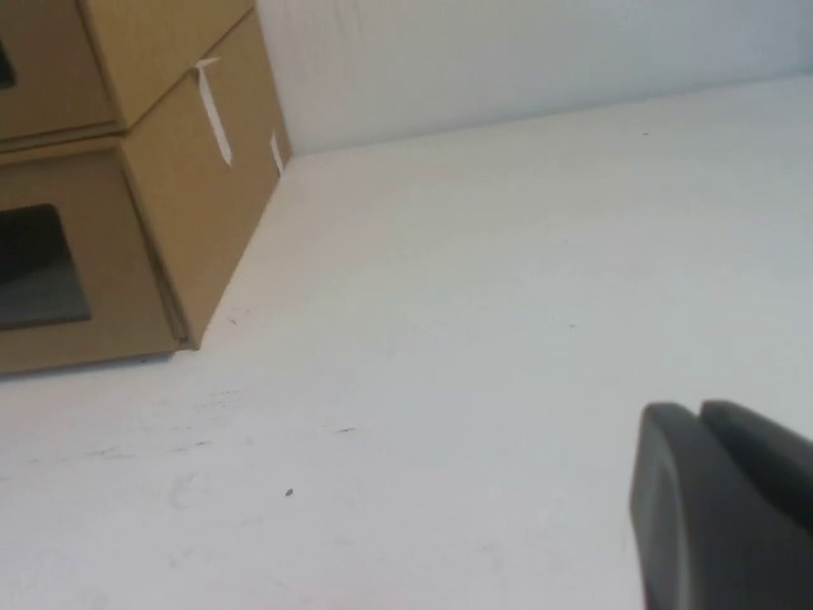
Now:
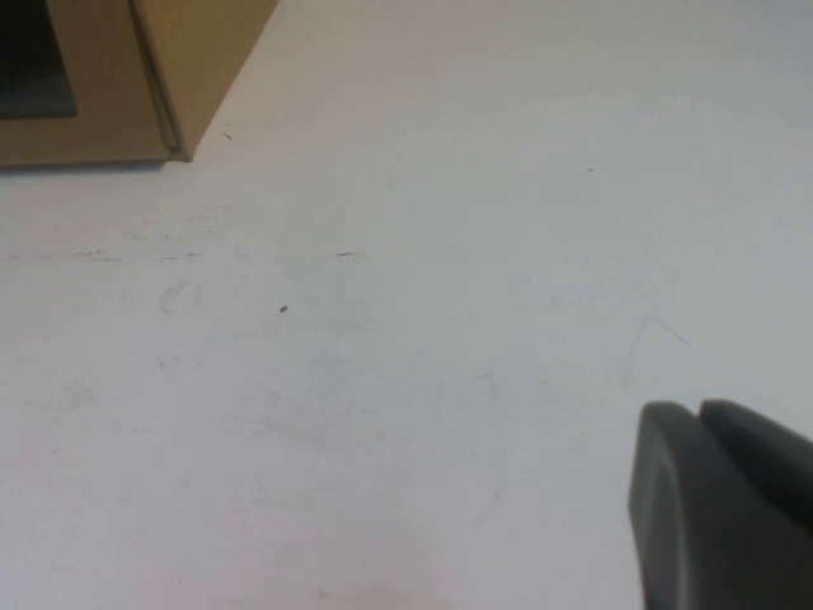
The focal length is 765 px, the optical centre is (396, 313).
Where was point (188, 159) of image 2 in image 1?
[196, 347]
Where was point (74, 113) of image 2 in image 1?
[89, 317]
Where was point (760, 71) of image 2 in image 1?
[726, 215]
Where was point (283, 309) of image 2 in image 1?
[289, 492]
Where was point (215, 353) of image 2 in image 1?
[223, 546]
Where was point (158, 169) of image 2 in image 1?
[167, 360]
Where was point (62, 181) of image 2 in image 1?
[78, 379]
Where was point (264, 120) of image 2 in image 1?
[266, 301]
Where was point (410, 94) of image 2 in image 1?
[401, 265]
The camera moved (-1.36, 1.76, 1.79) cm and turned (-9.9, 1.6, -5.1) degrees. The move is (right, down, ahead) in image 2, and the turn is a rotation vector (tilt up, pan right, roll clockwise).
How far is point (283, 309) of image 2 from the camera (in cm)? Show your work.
Same point in image 1: (289, 492)
Lens distortion: small
Without the rotation = (289, 492) rotated by (9.9, -1.6, 5.1) degrees = (261, 346)
Shift in y = 346 - 309 = 37 px
Pixels from centre = 346 - 313 = 33 px
Depth = (focal length * move down - pixels from centre * move ahead) / shift = (765 * 1.76 - 33 * 1.79) / 37 = (1346.4 - 59.07) / 37 = 1287.33 / 37 = 34.8 cm
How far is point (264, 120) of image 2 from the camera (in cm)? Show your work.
Same point in image 1: (266, 301)
Lens distortion: small
Without the rotation = (266, 301) rotated by (9.9, -1.6, 5.1) degrees = (249, 154)
Shift in y = 154 - 120 = 34 px
Pixels from centre = 154 - 313 = -159 px
Depth = (focal length * move down - pixels from centre * move ahead) / shift = (765 * 1.76 - (-159) * 1.79) / 34 = (1346.4 - (-284.61)) / 34 = 1631.01 / 34 = 48.0 cm
